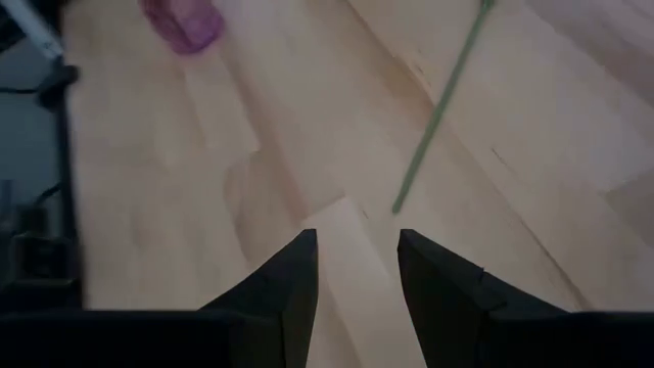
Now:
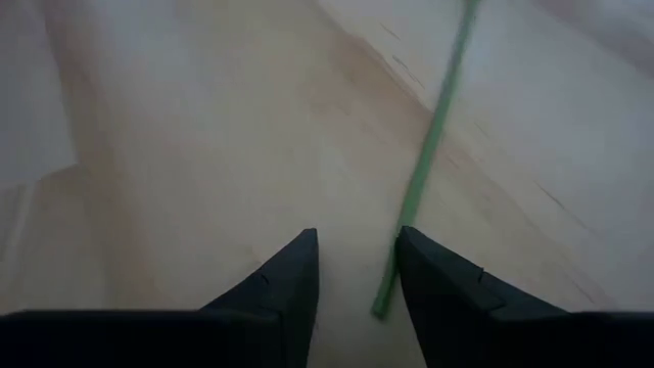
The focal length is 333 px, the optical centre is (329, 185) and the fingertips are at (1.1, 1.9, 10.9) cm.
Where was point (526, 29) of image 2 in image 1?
[521, 28]
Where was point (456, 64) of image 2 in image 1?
[462, 63]
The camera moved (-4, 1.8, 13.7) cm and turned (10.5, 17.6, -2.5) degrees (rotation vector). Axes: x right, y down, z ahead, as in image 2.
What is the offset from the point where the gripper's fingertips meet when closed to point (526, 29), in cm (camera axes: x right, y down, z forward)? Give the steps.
Same point in image 1: (521, 28)
Lens distortion: small
Corrected for the turn = (521, 28) rotated by (-10.5, -17.6, 2.5) degrees = (399, 115)
Disparity in x = 399 − 526 = -127 px
Pixels from centre = 399 − 329 = 70 px
Depth = (focal length × move right − pixels from centre × move ahead) ÷ disparity = (333 × (-4) − 70 × 13.7) ÷ (-127) = (-1332 − 959) ÷ (-127) = -2291 ÷ (-127) = 18.0 cm
Right of the camera ≈ 10.8 cm
Down from the camera ≈ -8.6 cm
From the fingertips = (right, down, depth) − fingertips = (10.8, -8.6, 18.0) − (1.1, 1.9, 10.9) = (9.7, -10.5, 7.1) cm
Would closing now pinch that exact spot? no
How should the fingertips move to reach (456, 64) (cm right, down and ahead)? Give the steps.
Same point in image 1: (462, 63)
Lens distortion: small
Corrected for the turn = (462, 63) rotated by (-10.5, -17.6, 2.5) degrees = (353, 138)
Disparity in x = 353 − 456 = -103 px
Pixels from centre = 353 − 329 = 24 px
Depth = (focal length × move right − pixels from centre × move ahead) ÷ disparity = (333 × (-4) − 24 × 13.7) ÷ (-103) = (-1332 − 328.8) ÷ (-103) = -1660.8 ÷ (-103) = 16.1 cm
Right of the camera = (x − centre x) × depth ÷ focal length = (456 − 329) × 16.1 ÷ 333 = 6.1 cm
Down from the camera = (y − centre y) × depth ÷ focal length = (64 − 185) × 16.1 ÷ 333 = -5.9 cm
From the fingertips = (right, down, depth) − fingertips = (6.1, -5.9, 16.1) − (1.1, 1.9, 10.9) = (5.0, -7.8, 5.2) cm
Would closing now pinch that exact spot? no
